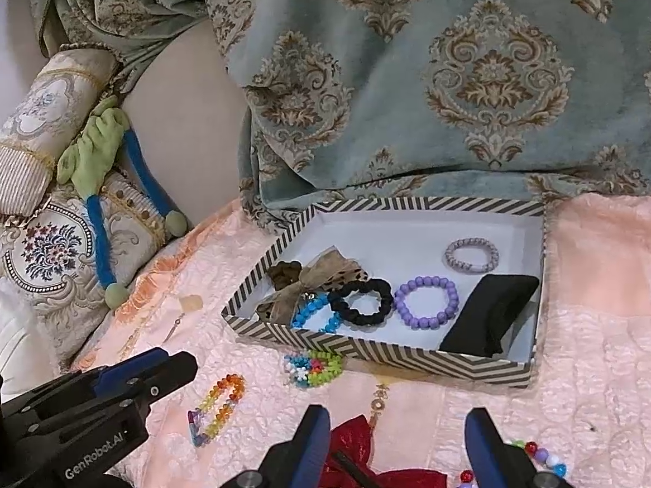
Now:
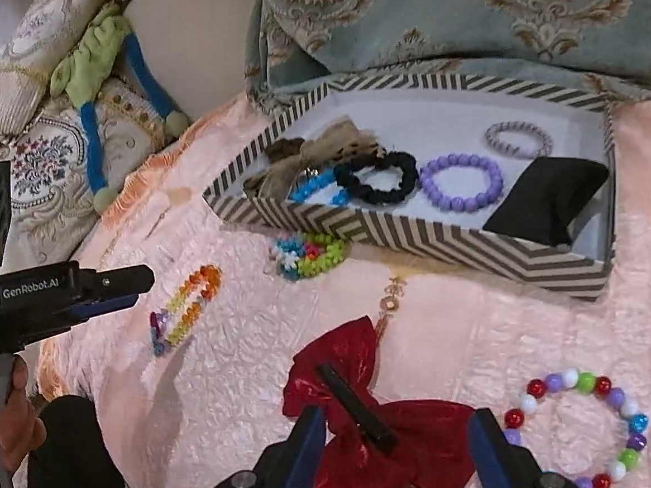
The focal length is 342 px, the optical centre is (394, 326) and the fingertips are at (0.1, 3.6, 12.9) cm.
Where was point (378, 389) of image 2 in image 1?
[374, 465]
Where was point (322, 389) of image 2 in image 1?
[336, 467]
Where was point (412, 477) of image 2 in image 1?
out of view
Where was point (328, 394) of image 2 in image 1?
[341, 470]
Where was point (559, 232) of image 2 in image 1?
[492, 347]
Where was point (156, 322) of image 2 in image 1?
[192, 419]
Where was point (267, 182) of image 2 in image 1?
[275, 306]
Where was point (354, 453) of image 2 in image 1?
out of view
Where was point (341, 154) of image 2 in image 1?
[331, 280]
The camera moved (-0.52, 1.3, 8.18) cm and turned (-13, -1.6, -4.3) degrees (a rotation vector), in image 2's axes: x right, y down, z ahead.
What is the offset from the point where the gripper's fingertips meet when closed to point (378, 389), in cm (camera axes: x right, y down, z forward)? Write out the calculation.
In image 1: (374, 465)
Lens distortion: too large to triangulate
Estimated depth ≈ 17.2 cm
Right of the camera = (x - centre x) * depth / focal length = (378 - 394) * 17.2 / 342 = -0.8 cm
Down from the camera = (y - centre y) * depth / focal length = (389 - 326) * 17.2 / 342 = 3.2 cm
Offset = (right, down, depth) - fingertips = (-0.8, 3.2, 17.2) - (0.1, 3.6, 12.9) = (-0.9, -0.4, 4.3) cm
Is that point where the fingertips would close? no
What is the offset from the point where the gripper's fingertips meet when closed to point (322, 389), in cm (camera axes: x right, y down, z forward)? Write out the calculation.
In image 1: (336, 467)
Lens distortion: too large to triangulate
Estimated depth ≈ 16.0 cm
Right of the camera = (x - centre x) * depth / focal length = (322 - 394) * 16.0 / 342 = -3.4 cm
Down from the camera = (y - centre y) * depth / focal length = (389 - 326) * 16.0 / 342 = 2.9 cm
Offset = (right, down, depth) - fingertips = (-3.4, 2.9, 16.0) - (0.1, 3.6, 12.9) = (-3.5, -0.7, 3.1) cm
Is that point where the fingertips would close? no
